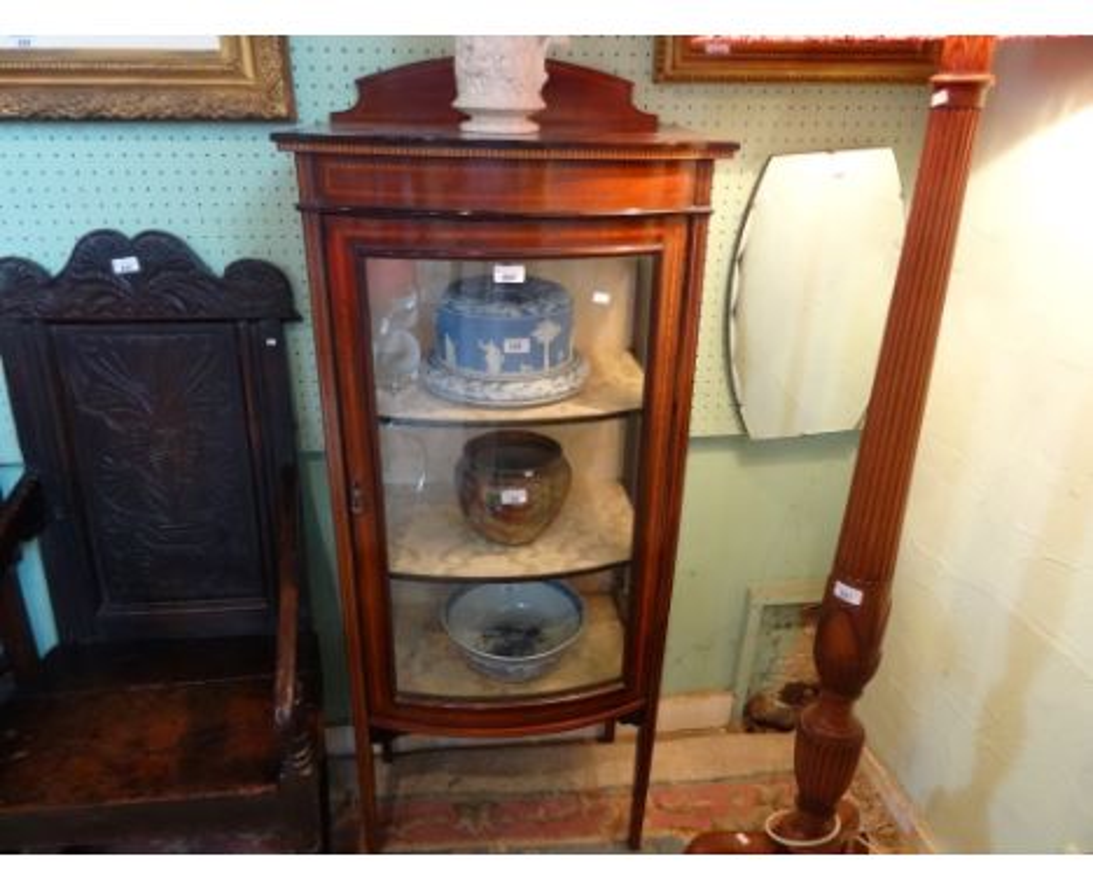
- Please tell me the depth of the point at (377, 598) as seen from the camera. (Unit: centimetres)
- 179.0 centimetres
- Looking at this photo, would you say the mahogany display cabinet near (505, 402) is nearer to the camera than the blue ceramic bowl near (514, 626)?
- Yes
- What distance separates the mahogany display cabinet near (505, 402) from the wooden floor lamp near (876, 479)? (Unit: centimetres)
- 59.7 centimetres
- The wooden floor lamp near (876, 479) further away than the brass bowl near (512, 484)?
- No
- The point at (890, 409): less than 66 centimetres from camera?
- No
